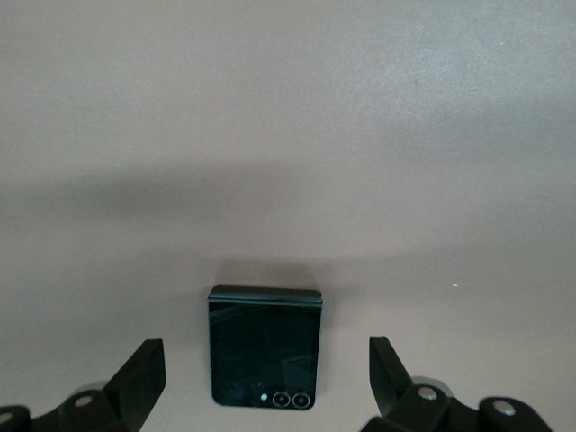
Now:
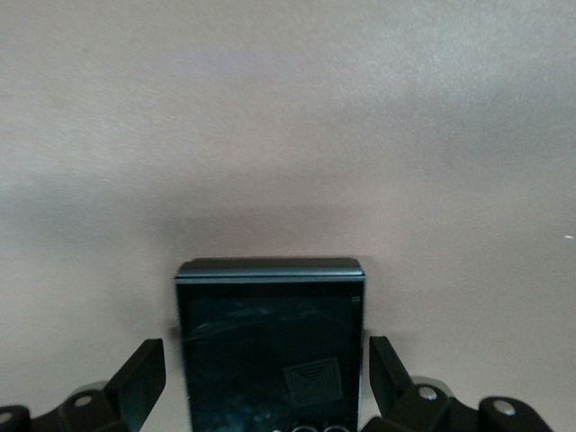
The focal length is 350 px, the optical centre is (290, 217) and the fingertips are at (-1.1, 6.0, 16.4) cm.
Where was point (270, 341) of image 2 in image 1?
[264, 339]
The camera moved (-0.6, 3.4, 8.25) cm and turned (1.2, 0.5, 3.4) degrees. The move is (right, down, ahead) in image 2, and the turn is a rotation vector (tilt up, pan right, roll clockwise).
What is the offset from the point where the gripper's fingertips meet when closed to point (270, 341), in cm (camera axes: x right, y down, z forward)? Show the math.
Match in image 1: (264, 339)
Lens distortion: small
Corrected for the turn = (264, 339) rotated by (-1.2, -0.5, -3.4) degrees = (268, 349)
Disparity in y = 349 - 341 = 8 px, too small to triangulate
Estimated depth ≈ 13.3 cm
Right of the camera = (x - centre x) × depth / focal length = (270 - 290) × 13.3 / 350 = -0.8 cm
Down from the camera = (y - centre y) × depth / focal length = (341 - 217) × 13.3 / 350 = 4.7 cm
Offset = (right, down, depth) - fingertips = (-0.8, 4.7, 13.3) - (-1.1, 6.0, 16.4) = (0.3, -1.3, -3.1) cm
Between the fingers? maybe
